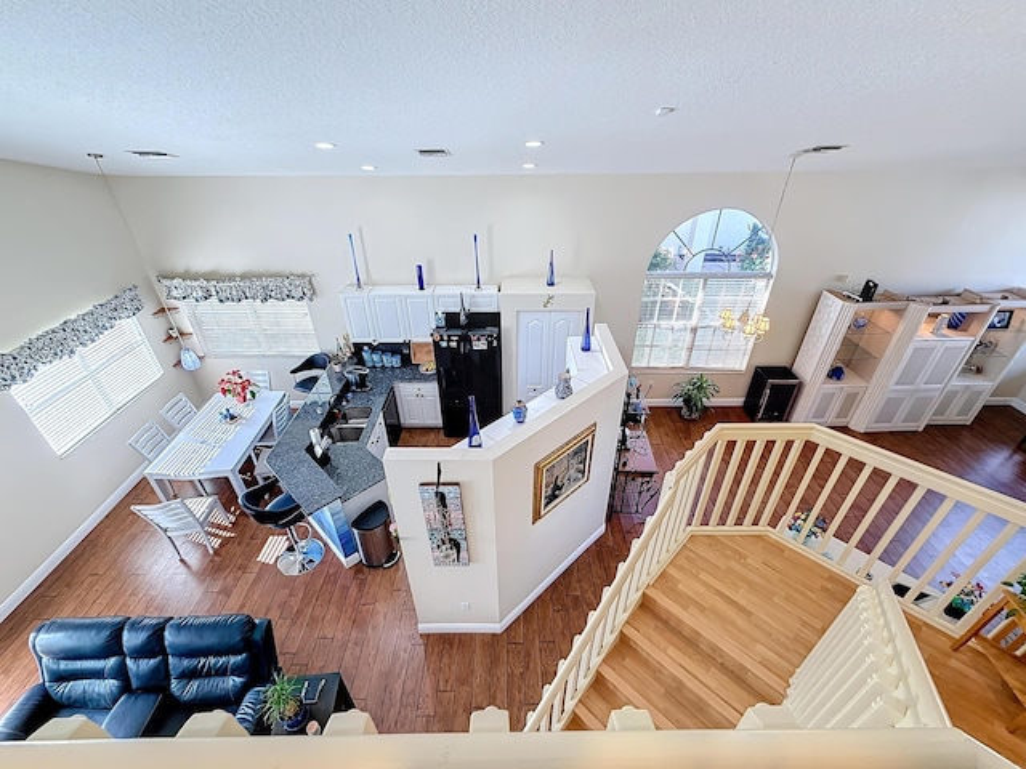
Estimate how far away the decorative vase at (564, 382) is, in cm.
364.5
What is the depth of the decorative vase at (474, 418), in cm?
299.0
